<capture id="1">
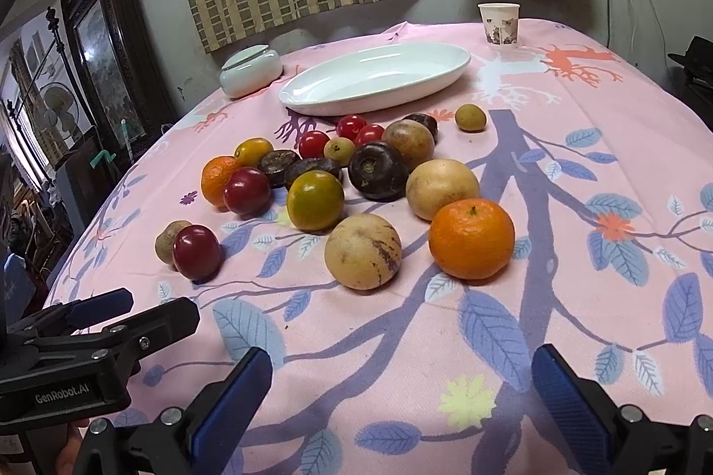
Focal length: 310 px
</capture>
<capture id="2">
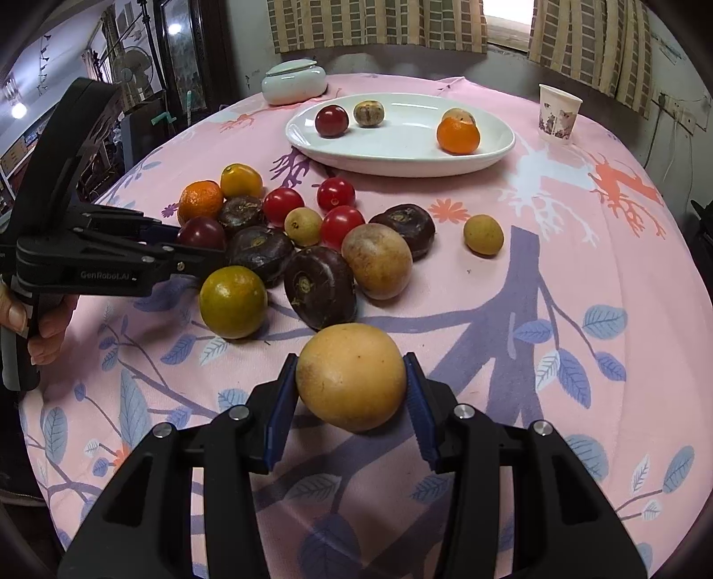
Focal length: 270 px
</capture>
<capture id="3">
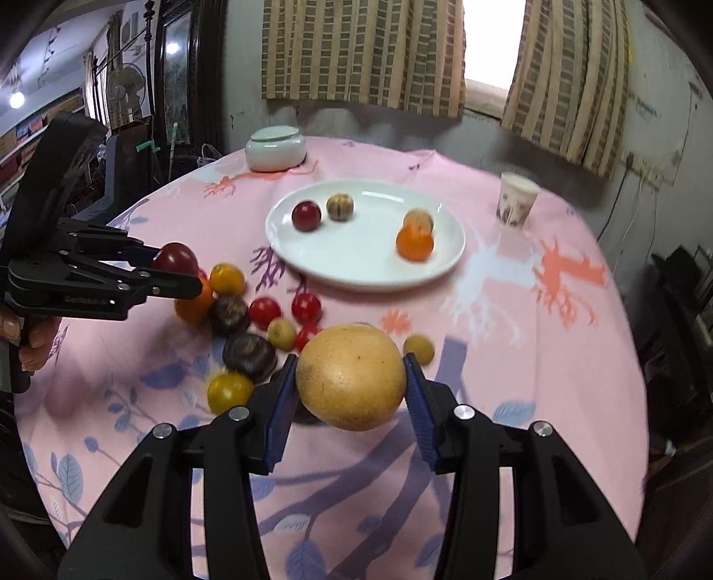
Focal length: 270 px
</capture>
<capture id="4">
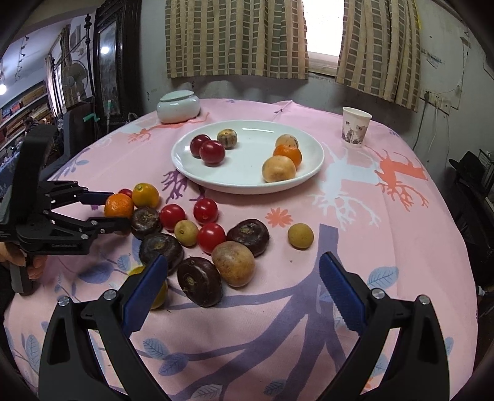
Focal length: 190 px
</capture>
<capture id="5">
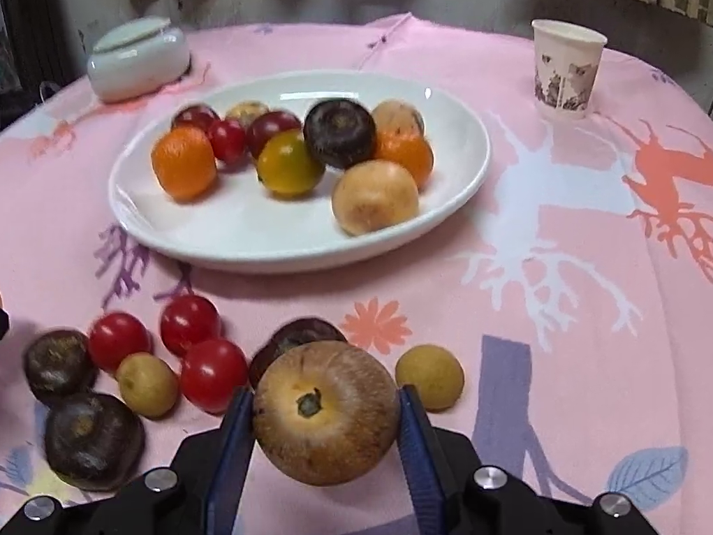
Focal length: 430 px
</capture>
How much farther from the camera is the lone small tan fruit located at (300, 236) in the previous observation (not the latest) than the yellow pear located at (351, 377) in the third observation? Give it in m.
0.086 metres
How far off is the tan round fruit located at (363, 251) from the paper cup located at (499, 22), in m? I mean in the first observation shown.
Around 0.482 metres
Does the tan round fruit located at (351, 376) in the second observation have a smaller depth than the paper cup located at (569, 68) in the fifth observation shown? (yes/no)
Yes
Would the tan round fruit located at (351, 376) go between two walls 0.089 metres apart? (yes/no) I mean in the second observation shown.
Yes
